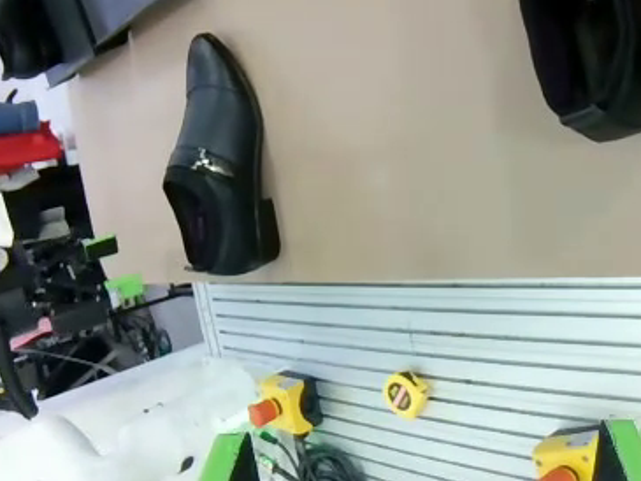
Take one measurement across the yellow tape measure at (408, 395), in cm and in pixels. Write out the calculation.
Real size ≈ 5.9 cm
Edge pixels: (389, 377), (422, 409)
Size in pixels = sqrt((422 - 389)^2 + (409 - 377)^2) = 46 px
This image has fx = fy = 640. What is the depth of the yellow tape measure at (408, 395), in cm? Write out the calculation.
Depth = focal length * real size / size in pixels = 640 * 5.9 / 46 = 82.1 cm
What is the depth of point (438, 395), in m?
0.797
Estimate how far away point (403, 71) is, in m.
0.536
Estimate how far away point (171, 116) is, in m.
0.794
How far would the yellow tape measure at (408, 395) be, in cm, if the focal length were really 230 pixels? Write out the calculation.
Depth = focal length * real size / size in pixels = 230 * 5.9 / 46 = 29.5 cm
